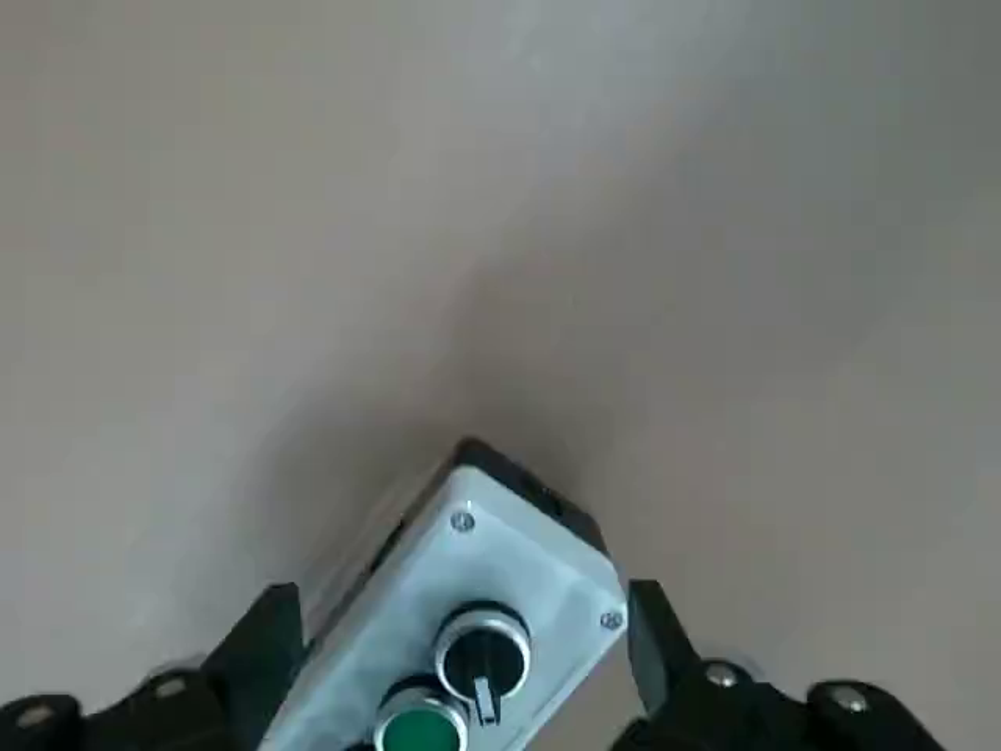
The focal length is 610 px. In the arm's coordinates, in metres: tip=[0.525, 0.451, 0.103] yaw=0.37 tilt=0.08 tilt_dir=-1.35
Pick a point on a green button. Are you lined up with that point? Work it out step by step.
Green button: at (415, 728)
Spot straight below the gripper: (475, 545)
Gap right in the image ≈ -0.018 m
Gap up in the image ≈ -0.054 m
Image right, in the arm's axes = (cos(yaw), sin(yaw)) = (cos(0.37), sin(0.37)) = (0.932, 0.362)
Image up, in the arm's axes = (-sin(yaw), cos(yaw)) = (-0.362, 0.932)
Move = gap right * image right + gap up * image up = -0.018 * (0.932, 0.362) + (-0.054) * (-0.362, 0.932) = (0.003, -0.057) m
Target = tip + move = (0.525, 0.451) + (0.003, -0.057) = (0.528, 0.394) m
Length of the move = sqrt(0.003^2 + (-0.057)^2) = 0.057 m
Lined up (within 0.02 m)? 0.057 >= 0.02, so no
